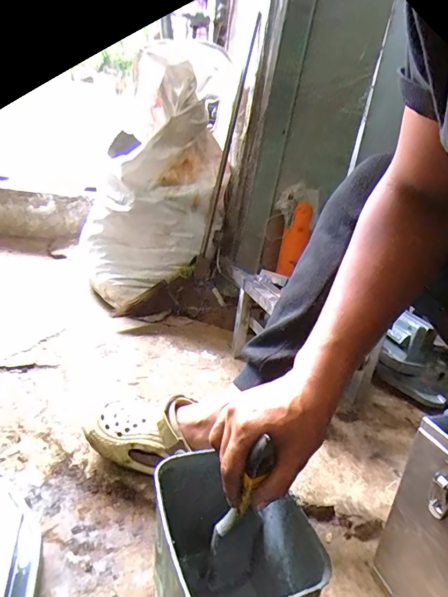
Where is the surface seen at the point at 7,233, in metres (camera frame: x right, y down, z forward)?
(-0.878, -0.263, 1.588)

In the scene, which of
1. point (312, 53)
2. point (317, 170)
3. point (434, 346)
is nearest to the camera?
point (434, 346)

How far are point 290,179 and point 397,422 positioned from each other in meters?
0.706

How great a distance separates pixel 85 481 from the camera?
1.814 ft

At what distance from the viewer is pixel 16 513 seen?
448 millimetres

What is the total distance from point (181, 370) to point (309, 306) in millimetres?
430

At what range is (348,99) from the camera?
1.109 meters

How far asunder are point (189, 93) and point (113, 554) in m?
1.000

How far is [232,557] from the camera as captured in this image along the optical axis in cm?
40.3

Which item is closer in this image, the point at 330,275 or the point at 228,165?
the point at 330,275

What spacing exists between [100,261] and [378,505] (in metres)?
0.896

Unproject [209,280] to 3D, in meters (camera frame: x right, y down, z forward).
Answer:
(-0.043, -0.053, 1.146)

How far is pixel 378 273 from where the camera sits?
1.196 feet

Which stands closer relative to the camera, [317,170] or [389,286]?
[389,286]

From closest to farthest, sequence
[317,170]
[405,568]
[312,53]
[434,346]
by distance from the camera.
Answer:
1. [405,568]
2. [434,346]
3. [312,53]
4. [317,170]

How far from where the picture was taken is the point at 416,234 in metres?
0.356

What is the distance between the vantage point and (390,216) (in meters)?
0.359

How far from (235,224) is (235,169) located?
15.2 cm

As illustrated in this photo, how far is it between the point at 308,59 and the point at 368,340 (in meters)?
0.937

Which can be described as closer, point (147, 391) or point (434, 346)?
point (147, 391)

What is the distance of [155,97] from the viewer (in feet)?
3.281

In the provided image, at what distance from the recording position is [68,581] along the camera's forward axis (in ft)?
1.389

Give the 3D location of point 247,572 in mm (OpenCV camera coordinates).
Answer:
(24, 279, 398)
